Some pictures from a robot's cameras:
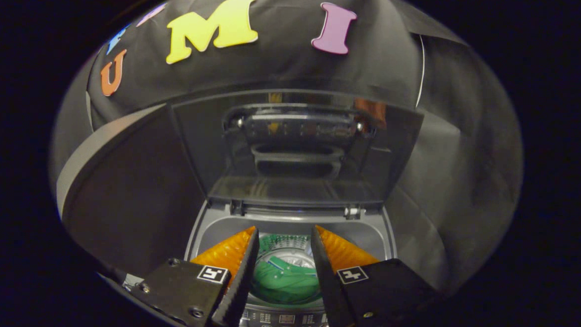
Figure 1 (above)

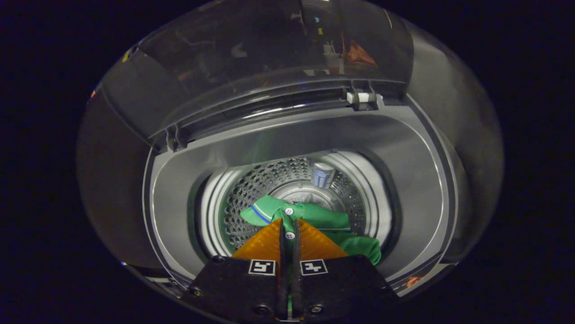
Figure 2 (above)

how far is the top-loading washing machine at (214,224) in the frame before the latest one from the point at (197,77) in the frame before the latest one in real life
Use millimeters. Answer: 550
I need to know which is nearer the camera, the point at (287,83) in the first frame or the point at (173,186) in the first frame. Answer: point at (173,186) in the first frame
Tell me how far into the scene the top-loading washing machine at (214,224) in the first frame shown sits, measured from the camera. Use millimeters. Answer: 244
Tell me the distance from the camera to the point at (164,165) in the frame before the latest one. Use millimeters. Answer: 239
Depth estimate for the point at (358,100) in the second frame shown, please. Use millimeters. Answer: 125
